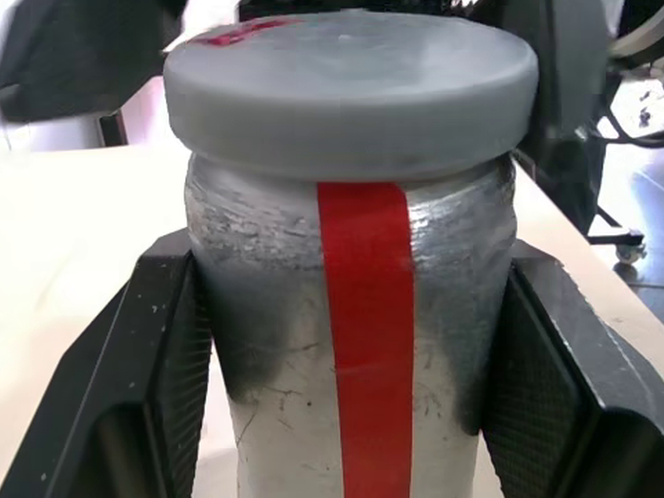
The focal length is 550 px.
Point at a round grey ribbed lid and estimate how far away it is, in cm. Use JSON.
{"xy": [346, 94], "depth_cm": 5.7}
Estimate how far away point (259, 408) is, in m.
0.08
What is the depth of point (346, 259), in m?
0.06
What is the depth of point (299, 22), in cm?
8.6
